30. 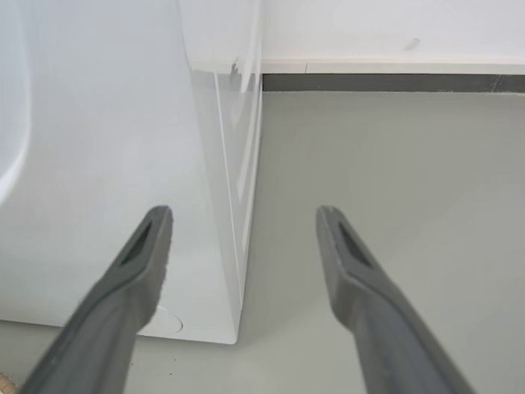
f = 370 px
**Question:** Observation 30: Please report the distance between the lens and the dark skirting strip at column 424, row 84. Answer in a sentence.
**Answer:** The distance from the camera to the dark skirting strip at column 424, row 84 is 79.7 cm.

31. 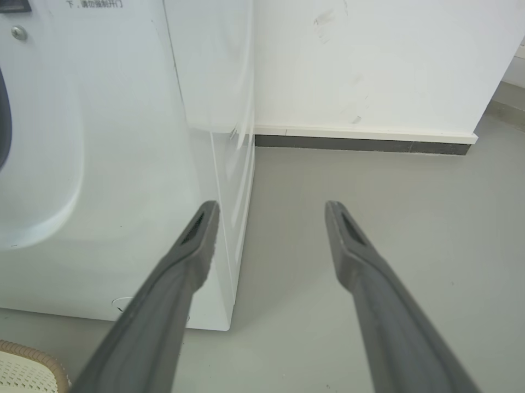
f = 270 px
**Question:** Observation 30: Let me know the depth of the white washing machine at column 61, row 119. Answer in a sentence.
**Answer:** The scene depth at the white washing machine at column 61, row 119 is 18.9 cm.

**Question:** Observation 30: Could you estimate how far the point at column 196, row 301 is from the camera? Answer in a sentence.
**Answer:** The estimated depth of the point at column 196, row 301 from the camera is 35.2 cm.

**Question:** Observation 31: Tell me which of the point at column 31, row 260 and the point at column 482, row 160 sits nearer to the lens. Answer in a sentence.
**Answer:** Of the point at column 482, row 160 and the point at column 31, row 260, the one nearer the lens is the point at column 31, row 260.

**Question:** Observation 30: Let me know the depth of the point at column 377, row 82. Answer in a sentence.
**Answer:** The picture puts the point at column 377, row 82 at a depth of 80.5 cm.

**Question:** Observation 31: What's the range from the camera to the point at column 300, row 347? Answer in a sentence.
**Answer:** The distance from the camera to the point at column 300, row 347 comes out to 45.3 cm.

